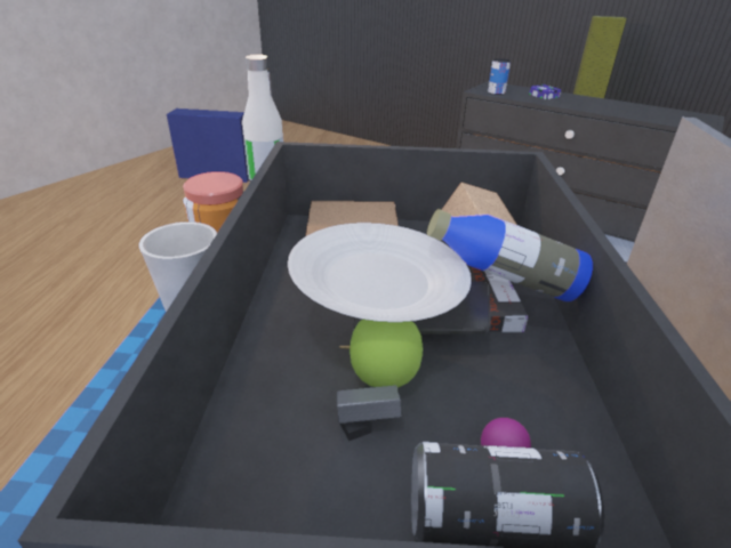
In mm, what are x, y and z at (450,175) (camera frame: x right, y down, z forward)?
(130, -151, 733)

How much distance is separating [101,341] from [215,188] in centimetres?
139.5

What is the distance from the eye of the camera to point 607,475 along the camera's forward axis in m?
0.399

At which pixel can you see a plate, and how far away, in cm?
(379, 272), 50.7 cm

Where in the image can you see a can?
(505, 497)

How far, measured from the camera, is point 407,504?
14.71 inches

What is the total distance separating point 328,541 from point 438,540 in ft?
0.398

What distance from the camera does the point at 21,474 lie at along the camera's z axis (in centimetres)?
39.0

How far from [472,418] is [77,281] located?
202.2 cm

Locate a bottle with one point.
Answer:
(514, 254)

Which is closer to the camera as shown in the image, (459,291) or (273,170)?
(459,291)

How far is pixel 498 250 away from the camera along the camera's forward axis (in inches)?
18.98

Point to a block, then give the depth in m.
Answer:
(368, 404), 0.411 m

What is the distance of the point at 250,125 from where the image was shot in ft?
2.406

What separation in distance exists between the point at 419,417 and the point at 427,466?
118 millimetres

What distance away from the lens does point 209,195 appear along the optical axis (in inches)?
21.85

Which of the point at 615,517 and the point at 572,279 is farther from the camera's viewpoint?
the point at 572,279

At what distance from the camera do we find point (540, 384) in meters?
0.483

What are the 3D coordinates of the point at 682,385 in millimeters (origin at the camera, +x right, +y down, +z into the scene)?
(228, 80, 346)

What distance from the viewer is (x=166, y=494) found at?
36.8 cm

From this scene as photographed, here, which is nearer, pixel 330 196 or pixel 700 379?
pixel 700 379
